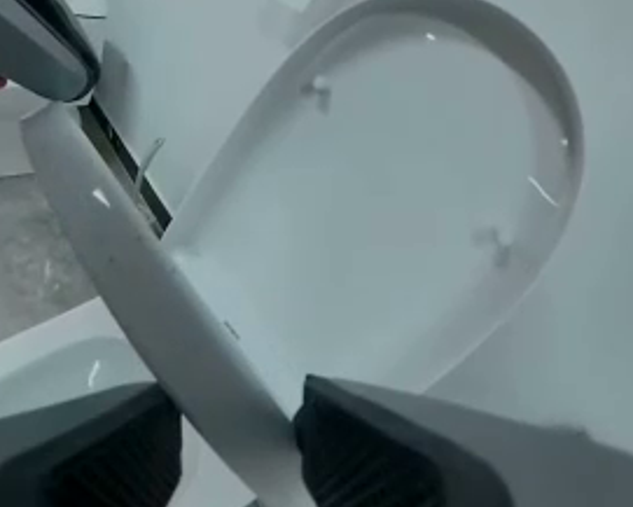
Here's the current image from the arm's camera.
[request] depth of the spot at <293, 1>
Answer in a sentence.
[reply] That's 505 mm.
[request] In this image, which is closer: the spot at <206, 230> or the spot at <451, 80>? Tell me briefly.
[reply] Going with the spot at <451, 80>.
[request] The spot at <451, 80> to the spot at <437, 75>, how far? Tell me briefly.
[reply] About 15 mm, straight-line.
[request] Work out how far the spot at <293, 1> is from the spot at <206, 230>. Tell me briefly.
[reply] Somewhere around 415 mm.
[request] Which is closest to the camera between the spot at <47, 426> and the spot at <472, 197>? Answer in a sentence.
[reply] I'd say the spot at <47, 426>.
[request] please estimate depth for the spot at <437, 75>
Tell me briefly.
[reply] Roughly 328 mm.
